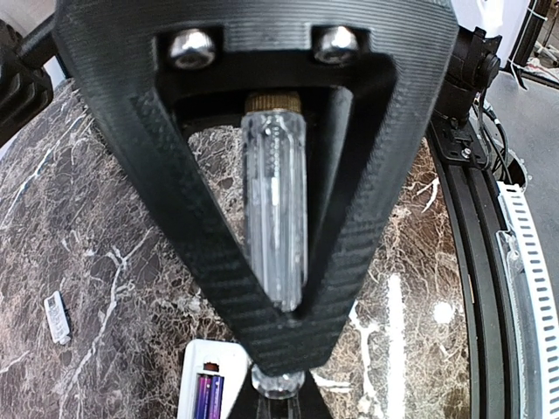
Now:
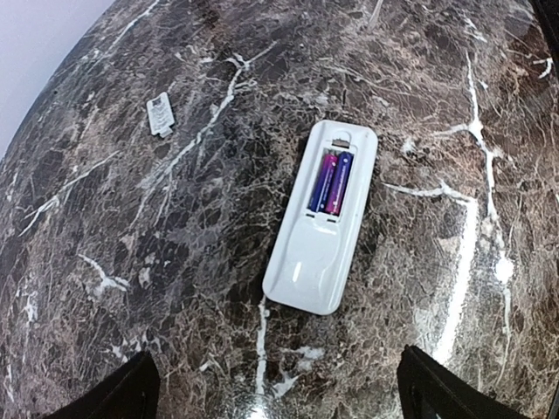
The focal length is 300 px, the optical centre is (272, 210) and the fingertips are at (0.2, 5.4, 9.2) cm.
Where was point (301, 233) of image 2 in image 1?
out of view
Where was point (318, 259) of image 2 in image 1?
out of view
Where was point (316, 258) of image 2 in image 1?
out of view
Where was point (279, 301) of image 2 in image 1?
out of view
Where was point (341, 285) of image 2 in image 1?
out of view
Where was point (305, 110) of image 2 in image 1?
[180, 319]
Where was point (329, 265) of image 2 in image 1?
out of view
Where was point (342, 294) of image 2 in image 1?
out of view
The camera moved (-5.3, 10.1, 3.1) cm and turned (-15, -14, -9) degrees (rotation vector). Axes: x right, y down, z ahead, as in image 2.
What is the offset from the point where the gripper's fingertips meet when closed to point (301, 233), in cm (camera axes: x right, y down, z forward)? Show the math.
Same point in image 1: out of view, so can't triangulate
Depth ≈ 18.1 cm
Right of the camera = (x - centre x) · depth / focal length = (301 - 272) · 18.1 / 300 = 1.7 cm
Down from the camera = (y - centre y) · depth / focal length = (233 - 210) · 18.1 / 300 = 1.4 cm
From the fingertips = (right, down, depth) - fingertips = (1.7, 1.4, 18.1) - (0.2, 5.4, 9.2) = (1.5, -4.0, 8.9) cm
Between the fingers? no
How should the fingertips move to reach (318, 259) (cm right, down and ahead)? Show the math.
Same point in image 1: out of view, so can't triangulate
Depth ≈ 17.4 cm
Right of the camera = (x - centre x) · depth / focal length = (318 - 272) · 17.4 / 300 = 2.7 cm
Down from the camera = (y - centre y) · depth / focal length = (259 - 210) · 17.4 / 300 = 2.8 cm
From the fingertips = (right, down, depth) - fingertips = (2.7, 2.8, 17.4) - (0.2, 5.4, 9.2) = (2.5, -2.6, 8.2) cm
Between the fingers? no
